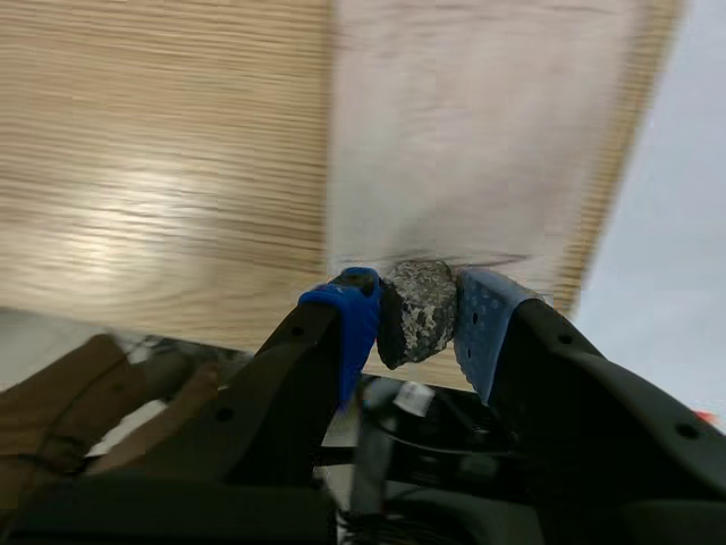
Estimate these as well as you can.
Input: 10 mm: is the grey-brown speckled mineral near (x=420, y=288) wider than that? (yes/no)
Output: yes
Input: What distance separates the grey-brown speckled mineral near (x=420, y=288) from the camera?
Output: about 14 cm
